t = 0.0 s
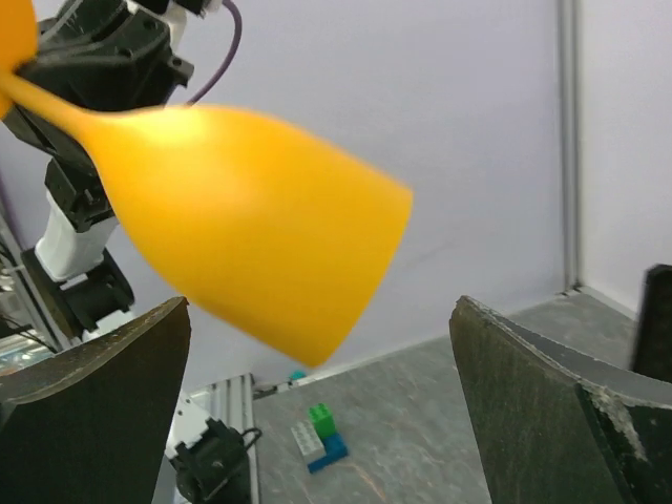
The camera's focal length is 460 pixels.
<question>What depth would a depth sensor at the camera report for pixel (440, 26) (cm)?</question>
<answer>76.6 cm.</answer>
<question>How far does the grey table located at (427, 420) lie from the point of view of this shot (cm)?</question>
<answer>71.1 cm.</answer>
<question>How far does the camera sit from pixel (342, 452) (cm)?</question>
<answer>67.8 cm.</answer>
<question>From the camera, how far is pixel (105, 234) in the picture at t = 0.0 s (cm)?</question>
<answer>47.1 cm.</answer>
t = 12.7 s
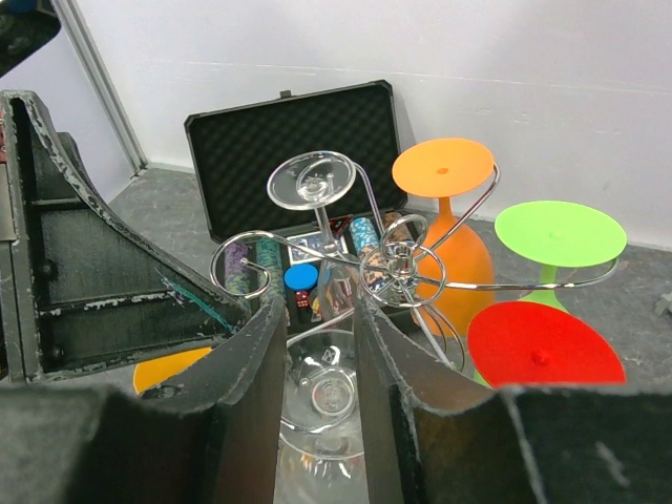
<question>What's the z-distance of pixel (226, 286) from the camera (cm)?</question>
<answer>66.1 cm.</answer>
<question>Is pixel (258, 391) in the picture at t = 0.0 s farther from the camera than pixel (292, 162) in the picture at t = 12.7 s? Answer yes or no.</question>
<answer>Yes.</answer>
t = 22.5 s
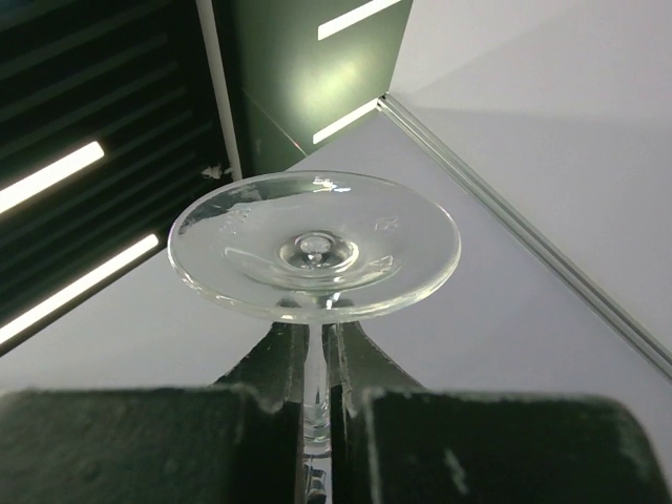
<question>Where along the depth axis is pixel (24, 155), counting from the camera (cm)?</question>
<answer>174.9 cm.</answer>
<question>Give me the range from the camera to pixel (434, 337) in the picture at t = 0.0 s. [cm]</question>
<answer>90.5 cm.</answer>
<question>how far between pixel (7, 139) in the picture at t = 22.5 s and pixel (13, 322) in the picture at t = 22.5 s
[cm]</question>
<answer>117.7 cm.</answer>
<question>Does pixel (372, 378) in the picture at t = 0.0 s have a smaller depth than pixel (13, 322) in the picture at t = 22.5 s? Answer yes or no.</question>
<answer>Yes.</answer>
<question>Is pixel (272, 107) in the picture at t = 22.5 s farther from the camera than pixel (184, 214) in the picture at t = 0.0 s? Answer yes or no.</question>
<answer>Yes.</answer>
